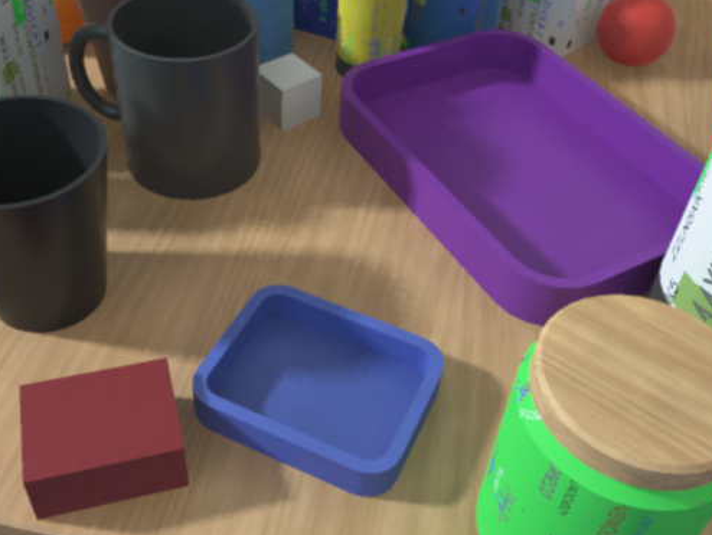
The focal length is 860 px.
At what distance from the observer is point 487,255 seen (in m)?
0.495

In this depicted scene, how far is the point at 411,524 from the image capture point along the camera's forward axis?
1.324 feet

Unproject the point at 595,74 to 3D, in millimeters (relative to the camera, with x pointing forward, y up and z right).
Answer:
(686, 153, 190)

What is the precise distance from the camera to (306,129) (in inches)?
24.07

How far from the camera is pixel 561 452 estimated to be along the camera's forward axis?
31.3 cm

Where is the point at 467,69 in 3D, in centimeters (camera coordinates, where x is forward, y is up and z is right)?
(67.0, 15.3, 8.7)

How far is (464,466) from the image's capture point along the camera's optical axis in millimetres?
427

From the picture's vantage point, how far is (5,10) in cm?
51.1

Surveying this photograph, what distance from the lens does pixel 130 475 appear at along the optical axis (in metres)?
0.389

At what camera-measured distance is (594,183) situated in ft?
1.915

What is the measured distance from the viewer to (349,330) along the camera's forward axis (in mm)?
467

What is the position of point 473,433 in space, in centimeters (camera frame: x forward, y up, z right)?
(44.1, -8.4, 5.9)
